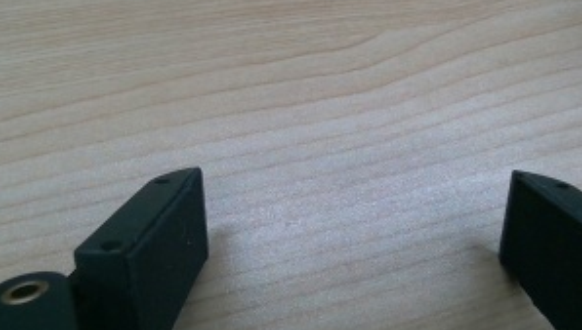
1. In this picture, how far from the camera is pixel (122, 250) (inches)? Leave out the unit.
2.5
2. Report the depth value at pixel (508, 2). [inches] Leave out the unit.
5.9
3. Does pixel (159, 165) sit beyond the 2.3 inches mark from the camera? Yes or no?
Yes
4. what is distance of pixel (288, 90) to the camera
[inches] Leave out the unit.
5.3
